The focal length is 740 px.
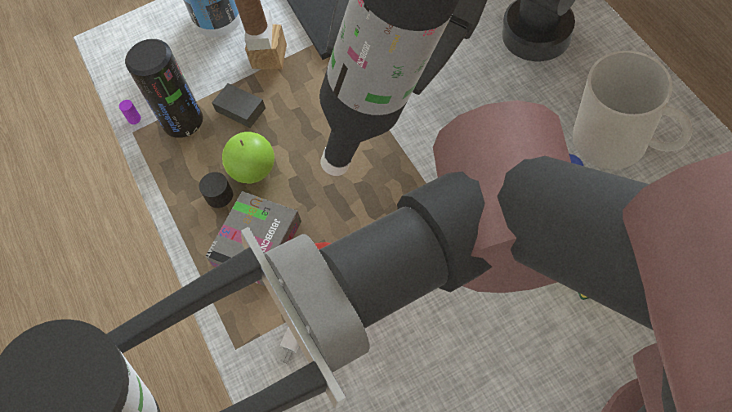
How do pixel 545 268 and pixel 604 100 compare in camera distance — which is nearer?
pixel 545 268

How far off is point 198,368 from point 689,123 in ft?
3.81

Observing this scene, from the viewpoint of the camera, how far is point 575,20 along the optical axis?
3.177 ft

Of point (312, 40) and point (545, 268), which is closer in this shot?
point (545, 268)

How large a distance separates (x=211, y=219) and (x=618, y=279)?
596mm

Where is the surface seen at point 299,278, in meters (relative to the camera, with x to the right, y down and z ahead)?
(-0.040, 0.044, 0.449)

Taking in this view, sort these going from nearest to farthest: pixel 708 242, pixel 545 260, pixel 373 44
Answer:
1. pixel 708 242
2. pixel 545 260
3. pixel 373 44

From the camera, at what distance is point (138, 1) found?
2126mm

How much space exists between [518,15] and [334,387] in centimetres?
64.5

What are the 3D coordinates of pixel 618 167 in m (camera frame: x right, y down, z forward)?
(0.292, -0.044, 0.859)

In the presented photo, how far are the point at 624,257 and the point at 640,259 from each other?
0.02 m

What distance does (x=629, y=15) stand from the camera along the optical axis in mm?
1020

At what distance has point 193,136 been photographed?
938 mm

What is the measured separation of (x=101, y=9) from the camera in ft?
6.97

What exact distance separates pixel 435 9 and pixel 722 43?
0.53 m

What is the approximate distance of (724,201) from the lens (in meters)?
0.32

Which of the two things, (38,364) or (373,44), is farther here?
(373,44)

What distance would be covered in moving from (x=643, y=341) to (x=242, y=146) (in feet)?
1.59

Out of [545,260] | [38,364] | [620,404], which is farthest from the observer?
[620,404]

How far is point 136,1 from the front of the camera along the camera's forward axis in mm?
2127

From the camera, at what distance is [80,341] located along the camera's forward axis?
0.35 meters

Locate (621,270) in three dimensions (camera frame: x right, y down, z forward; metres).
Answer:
(0.127, 0.032, 0.369)

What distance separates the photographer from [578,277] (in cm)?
40.5
